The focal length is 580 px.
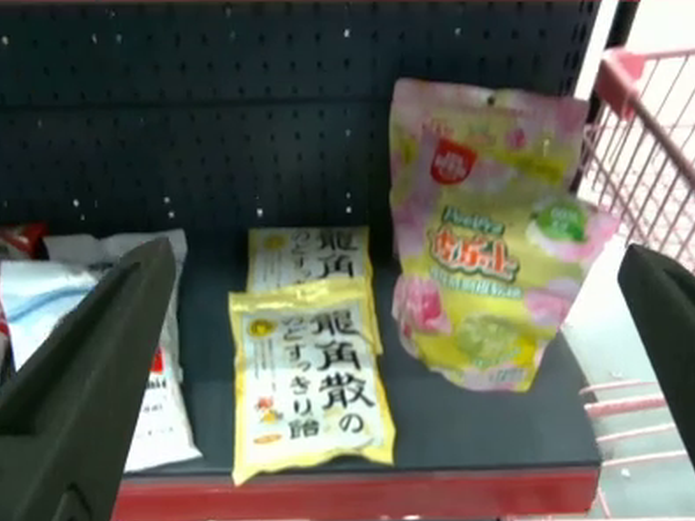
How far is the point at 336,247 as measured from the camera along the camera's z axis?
0.587 meters

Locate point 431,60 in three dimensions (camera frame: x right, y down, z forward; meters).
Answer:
(0.072, -0.172, 0.505)

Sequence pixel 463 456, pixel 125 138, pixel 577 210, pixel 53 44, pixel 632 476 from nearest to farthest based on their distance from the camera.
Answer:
pixel 577 210, pixel 463 456, pixel 53 44, pixel 125 138, pixel 632 476

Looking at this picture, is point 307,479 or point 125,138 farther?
point 125,138

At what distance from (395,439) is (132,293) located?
380mm

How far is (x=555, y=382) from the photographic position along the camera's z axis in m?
0.495

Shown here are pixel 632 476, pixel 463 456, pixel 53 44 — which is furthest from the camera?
pixel 632 476

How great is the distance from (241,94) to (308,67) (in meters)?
0.065

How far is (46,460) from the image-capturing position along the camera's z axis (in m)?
0.074

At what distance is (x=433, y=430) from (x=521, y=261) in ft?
0.511

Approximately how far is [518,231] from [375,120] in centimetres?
19.4

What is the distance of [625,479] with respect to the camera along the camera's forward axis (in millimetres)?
880

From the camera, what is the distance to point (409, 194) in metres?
0.460

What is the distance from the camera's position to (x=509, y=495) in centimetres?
44.7

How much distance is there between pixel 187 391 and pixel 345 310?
0.503 ft

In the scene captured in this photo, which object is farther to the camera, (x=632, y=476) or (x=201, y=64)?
(x=632, y=476)

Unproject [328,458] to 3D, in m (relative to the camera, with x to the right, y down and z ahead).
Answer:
(-0.015, 0.147, 0.423)

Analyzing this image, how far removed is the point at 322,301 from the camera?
21.06 inches

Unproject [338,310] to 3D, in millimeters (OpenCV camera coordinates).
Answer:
(-9, 46, 525)

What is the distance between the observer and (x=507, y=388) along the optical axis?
48.6cm

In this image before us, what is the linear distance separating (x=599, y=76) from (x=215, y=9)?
32.2cm

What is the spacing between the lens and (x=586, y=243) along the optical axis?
385 mm

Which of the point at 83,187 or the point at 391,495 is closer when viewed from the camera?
the point at 391,495
